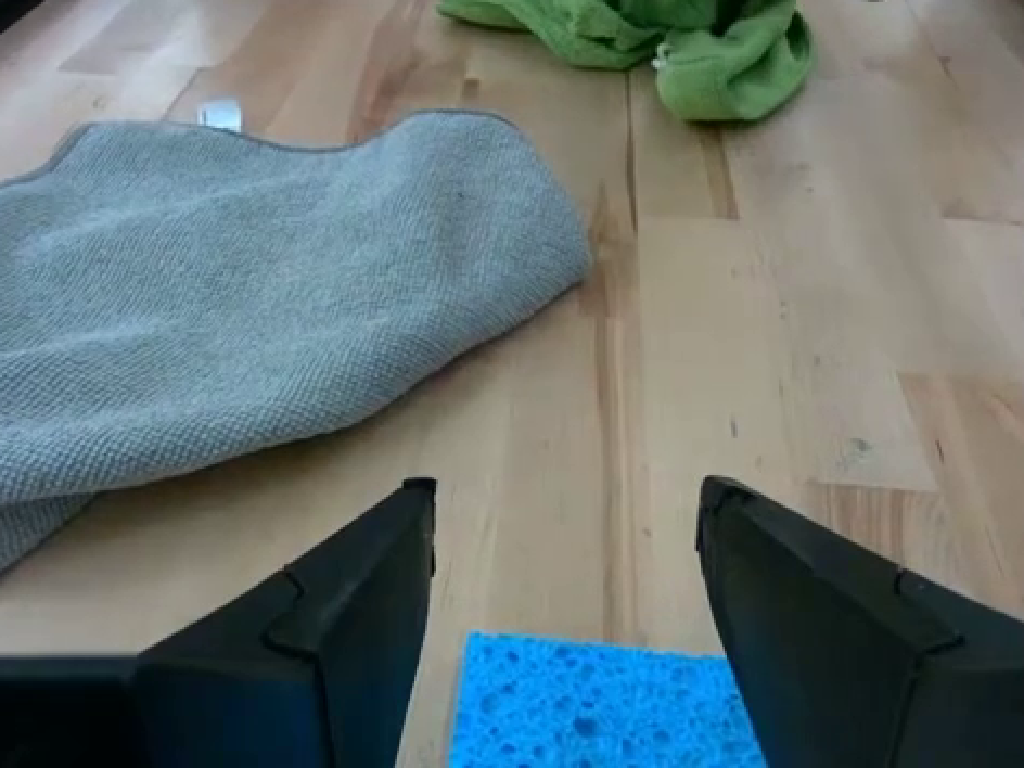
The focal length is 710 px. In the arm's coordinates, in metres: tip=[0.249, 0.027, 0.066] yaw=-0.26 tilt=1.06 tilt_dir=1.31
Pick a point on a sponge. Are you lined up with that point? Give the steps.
Sponge: at (599, 699)
Spot straight below the gripper: (550, 663)
Gap right in the image ~ 0.012 m
Gap up in the image ~ -0.008 m
Image right, in the arm's axes = (cos(yaw), sin(yaw)) = (cos(-0.26), sin(-0.26)) = (0.966, -0.257)
Image up, in the arm's axes = (-sin(yaw), cos(yaw)) = (0.257, 0.966)
Move = gap right * image right + gap up * image up = 0.012 * (0.966, -0.257) + (-0.008) * (0.257, 0.966) = (0.010, -0.011) m
Target = tip + move = (0.249, 0.027) + (0.010, -0.011) = (0.259, 0.016) m
Distance to move = sqrt(0.010**2 + (-0.011)**2) = 0.015 m
Lined up (within 0.02 m)? 0.015 < 0.02, so yes
